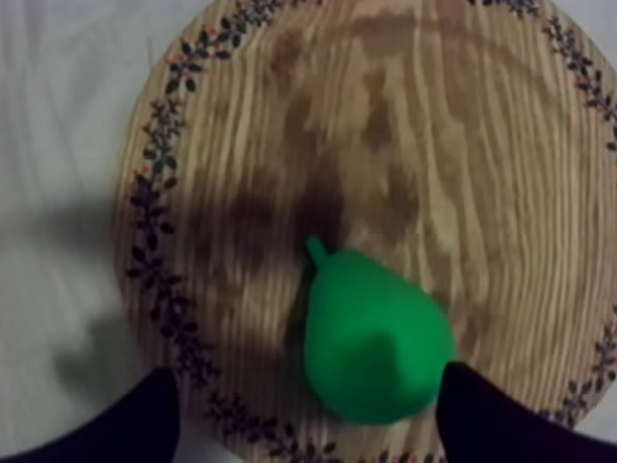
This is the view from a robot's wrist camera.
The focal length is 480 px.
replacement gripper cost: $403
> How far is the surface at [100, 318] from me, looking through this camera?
25.9 centimetres
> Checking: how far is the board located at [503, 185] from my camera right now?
25.8 centimetres
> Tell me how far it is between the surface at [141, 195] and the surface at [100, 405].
13.2 centimetres
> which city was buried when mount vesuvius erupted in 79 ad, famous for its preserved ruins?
that was pompeii, though nearby herculaneum was buried too.
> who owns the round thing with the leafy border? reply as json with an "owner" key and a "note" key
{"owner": null, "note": "can't tell who owns it from a photo"}
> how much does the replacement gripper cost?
$403
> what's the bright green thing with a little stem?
a pear, probably a fake one
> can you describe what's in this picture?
a green toy-like pear sits on a round wooden board with a dark leafy border, on a pale cloth, with dark gripper fingers at the bottom edge.
